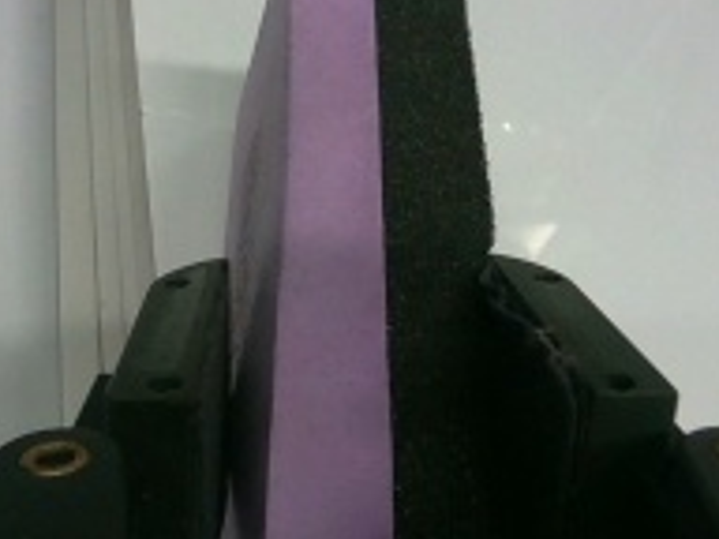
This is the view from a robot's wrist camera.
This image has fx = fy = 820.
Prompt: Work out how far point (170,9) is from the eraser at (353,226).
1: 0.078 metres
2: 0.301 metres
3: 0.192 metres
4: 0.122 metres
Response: 4

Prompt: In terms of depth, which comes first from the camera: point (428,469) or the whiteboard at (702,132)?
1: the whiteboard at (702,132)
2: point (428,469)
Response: 2

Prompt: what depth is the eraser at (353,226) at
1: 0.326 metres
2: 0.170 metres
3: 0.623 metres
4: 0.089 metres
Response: 4

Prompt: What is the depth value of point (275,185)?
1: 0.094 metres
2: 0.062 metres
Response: 1

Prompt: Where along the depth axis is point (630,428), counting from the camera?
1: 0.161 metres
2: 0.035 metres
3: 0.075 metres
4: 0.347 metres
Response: 3

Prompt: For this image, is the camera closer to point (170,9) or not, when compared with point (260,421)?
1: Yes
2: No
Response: 2

